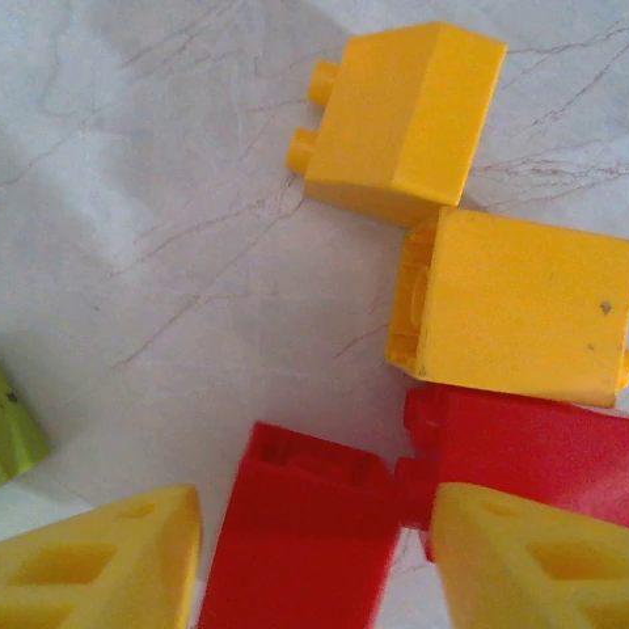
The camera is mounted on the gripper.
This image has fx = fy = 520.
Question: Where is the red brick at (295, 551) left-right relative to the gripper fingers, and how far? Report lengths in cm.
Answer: 0.4 to the left

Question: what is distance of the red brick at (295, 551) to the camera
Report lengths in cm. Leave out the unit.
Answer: 8.9

